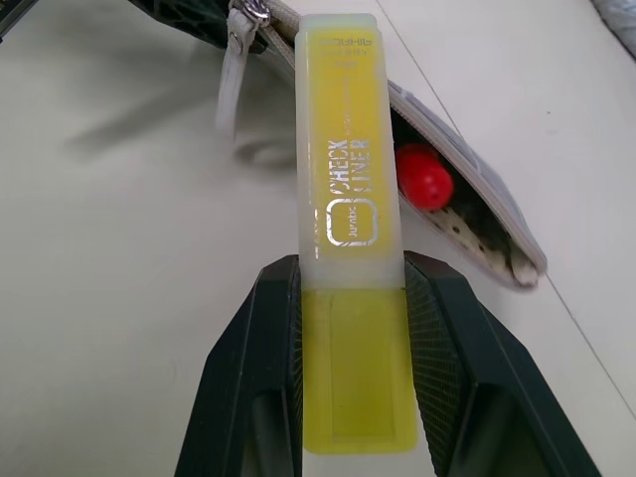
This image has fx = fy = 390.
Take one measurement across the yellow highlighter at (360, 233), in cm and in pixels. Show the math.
Physical span: about 2.4 cm
Opposite edges: (299, 235), (399, 232)
Apparent span = sqrt((399 - 299)^2 + (235 - 232)^2) = 100 px
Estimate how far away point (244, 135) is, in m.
0.204
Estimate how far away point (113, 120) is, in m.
0.184
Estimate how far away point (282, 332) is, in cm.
6.6
